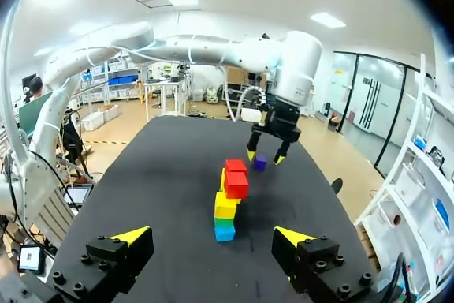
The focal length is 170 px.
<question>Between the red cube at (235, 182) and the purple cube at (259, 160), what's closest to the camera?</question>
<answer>the red cube</answer>
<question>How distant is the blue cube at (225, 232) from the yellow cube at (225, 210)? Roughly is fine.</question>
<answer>5 cm</answer>
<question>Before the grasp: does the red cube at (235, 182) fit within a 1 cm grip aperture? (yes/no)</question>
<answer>no</answer>
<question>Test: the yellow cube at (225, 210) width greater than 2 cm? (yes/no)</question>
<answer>yes</answer>
